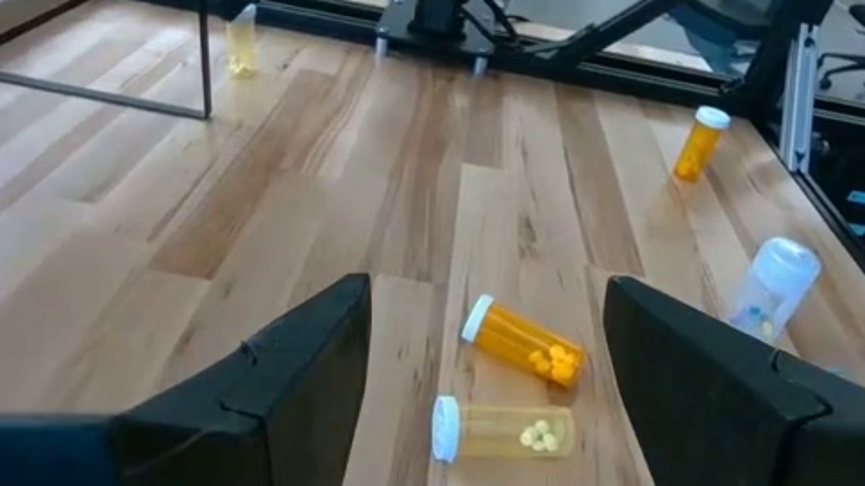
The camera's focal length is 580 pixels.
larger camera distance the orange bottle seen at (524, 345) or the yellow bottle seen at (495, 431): orange bottle
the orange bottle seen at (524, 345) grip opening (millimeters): 25
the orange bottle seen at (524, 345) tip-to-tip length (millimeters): 63
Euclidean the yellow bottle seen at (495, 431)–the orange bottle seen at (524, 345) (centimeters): 5.4
